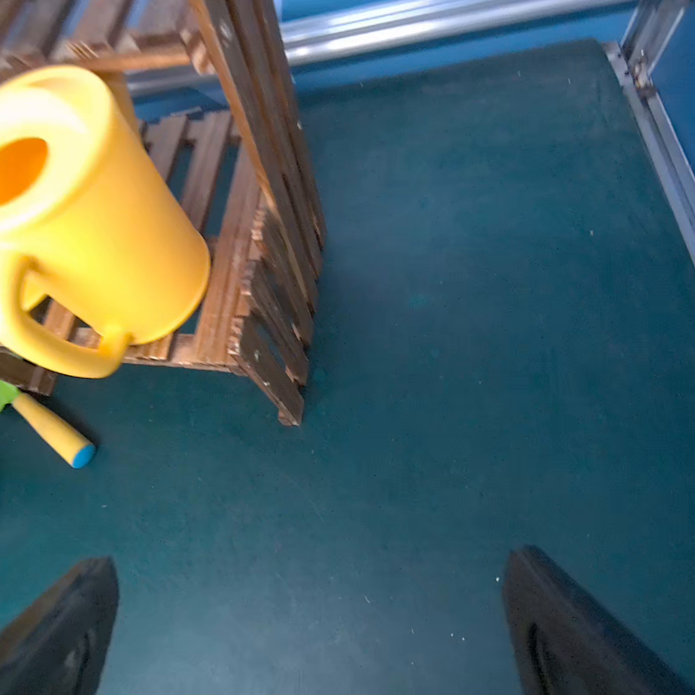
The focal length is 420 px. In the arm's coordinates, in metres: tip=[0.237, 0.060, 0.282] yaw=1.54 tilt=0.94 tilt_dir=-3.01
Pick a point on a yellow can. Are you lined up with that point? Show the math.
Yellow can: at (49, 185)
Spot straight below the gripper: (369, 586)
Offset right in the picture ≈ -0.110 m
Offset up in the picture ≈ 0.143 m
Picture right, in the arm's axes = (cos(yaw), sin(yaw)) = (cos(1.54), sin(1.54)) = (0.031, 1.000)
Picture up, in the arm's axes = (-sin(yaw), cos(yaw)) = (-1.000, 0.031)
Move = offset right · picture right + offset up · picture up = -0.110 · (0.031, 1.000) + 0.143 · (-1.000, 0.031) = (-0.146, -0.106) m
Target = tip + move = (0.237, 0.060) + (-0.146, -0.106) = (0.091, -0.046) m
Length of the move = √((-0.146)² + (-0.106)²) = 0.180 m
Lined up (within 0.02 m)? 0.180 ≥ 0.02, so no
